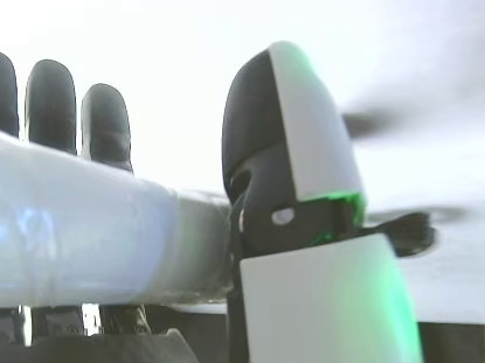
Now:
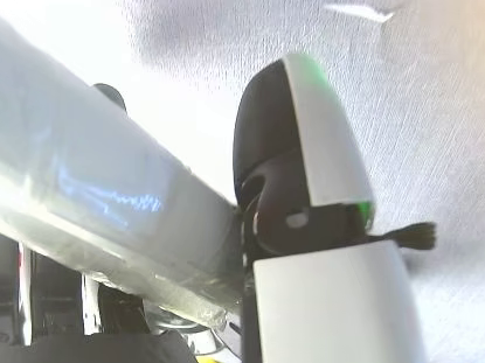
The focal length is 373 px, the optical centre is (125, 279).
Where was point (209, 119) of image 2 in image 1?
[126, 65]
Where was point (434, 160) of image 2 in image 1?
[340, 18]
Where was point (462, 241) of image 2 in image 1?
[415, 81]
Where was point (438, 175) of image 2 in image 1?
[354, 30]
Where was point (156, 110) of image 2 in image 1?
[81, 76]
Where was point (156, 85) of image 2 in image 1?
[68, 56]
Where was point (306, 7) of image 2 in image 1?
out of view
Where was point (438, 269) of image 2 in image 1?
[409, 115]
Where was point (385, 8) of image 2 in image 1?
out of view
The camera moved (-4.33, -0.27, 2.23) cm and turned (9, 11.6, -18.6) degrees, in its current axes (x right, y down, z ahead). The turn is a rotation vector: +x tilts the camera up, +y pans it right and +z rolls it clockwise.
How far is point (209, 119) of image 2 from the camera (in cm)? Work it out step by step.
Same point in image 1: (126, 65)
Lens distortion: small
Corrected for the turn = (126, 65) rotated by (-9, -11.6, 18.6) degrees = (109, 135)
Shift in x = 109 − 209 = -100 px
Pixels from centre = 109 − 125 = -16 px
Depth = (focal length × move right − pixels from centre × move ahead) ÷ shift = (373 × (-4.33) − (-16) × 2.23) ÷ (-100) = (-1615.09 − (-35.68)) ÷ (-100) = -1579.41 ÷ (-100) = 15.8 cm
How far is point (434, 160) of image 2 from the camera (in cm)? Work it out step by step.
Same point in image 1: (340, 18)
Lens distortion: too large to triangulate
Depth ≈ 13.3 cm
